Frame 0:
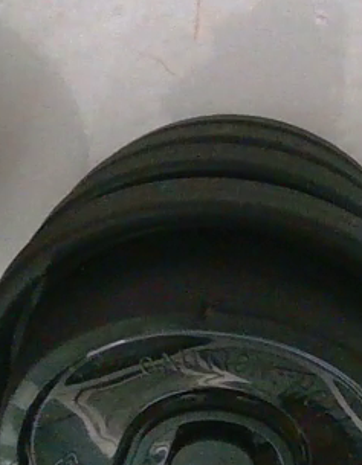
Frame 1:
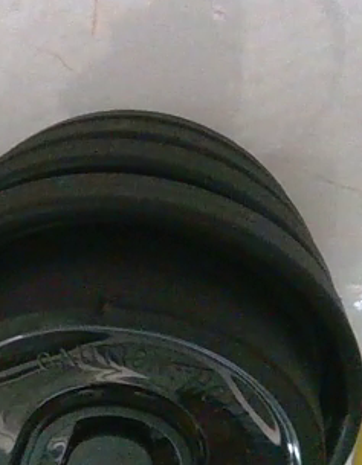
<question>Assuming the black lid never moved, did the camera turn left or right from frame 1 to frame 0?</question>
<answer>Left</answer>
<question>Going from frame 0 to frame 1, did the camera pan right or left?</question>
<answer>Right</answer>
